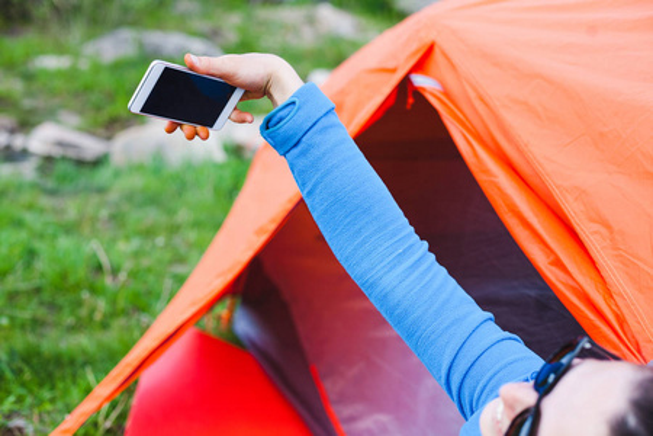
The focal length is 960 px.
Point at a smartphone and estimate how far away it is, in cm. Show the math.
Location: (185, 96)
Opposite edges: (137, 89), (235, 103)
Size in the image = sqrt((235 - 137)^2 + (103 - 89)^2) = 99 px
True size: about 11.7 cm
Depth = focal length * true size / size in the image = 960 * 11.7 / 99 = 113.5 cm
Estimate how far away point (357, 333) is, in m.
1.70
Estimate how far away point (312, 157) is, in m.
1.04
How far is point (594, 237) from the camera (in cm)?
109.6
